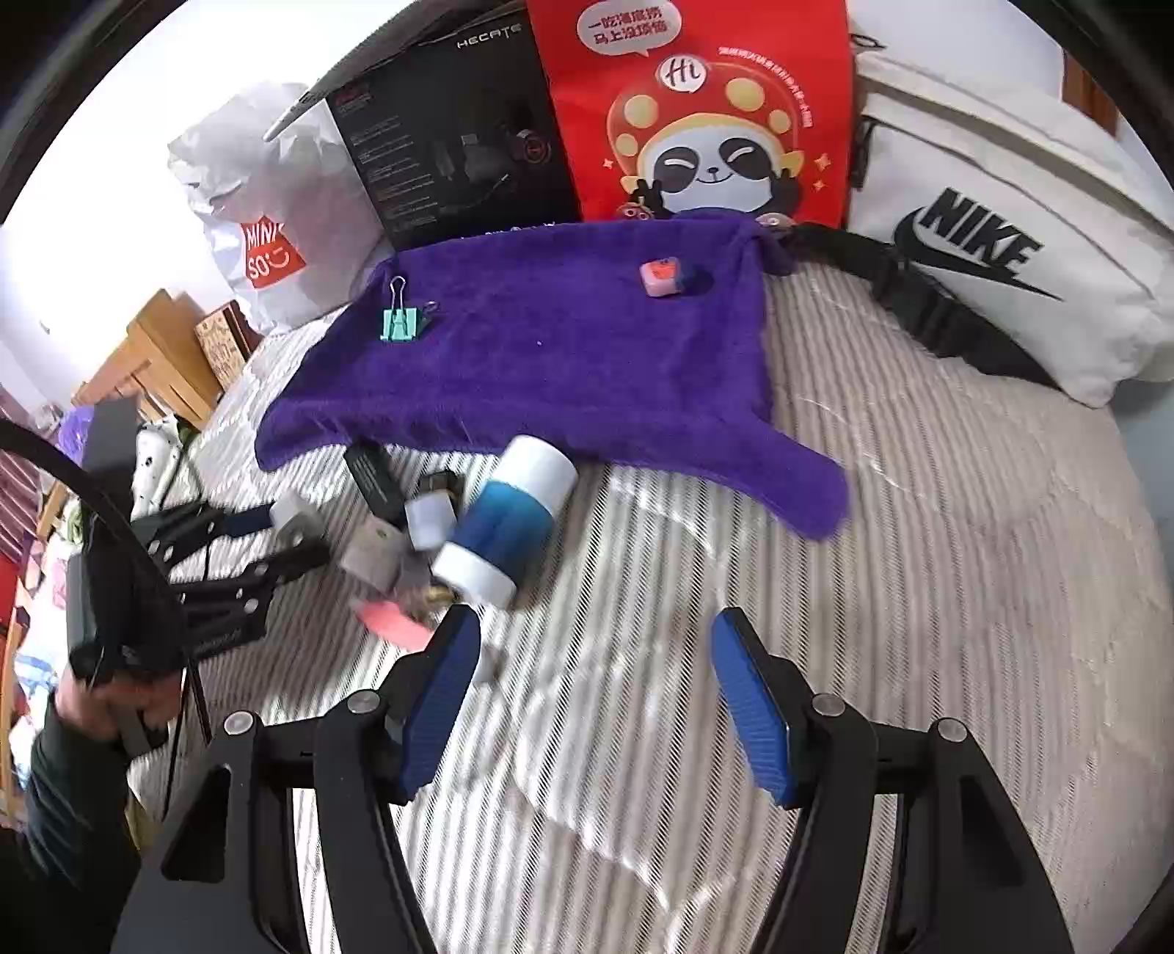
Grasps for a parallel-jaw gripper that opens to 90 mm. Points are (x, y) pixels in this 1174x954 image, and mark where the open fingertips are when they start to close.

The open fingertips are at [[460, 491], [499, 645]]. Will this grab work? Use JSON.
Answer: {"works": true}

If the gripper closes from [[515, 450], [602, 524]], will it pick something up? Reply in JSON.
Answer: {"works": false, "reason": "blocked"}

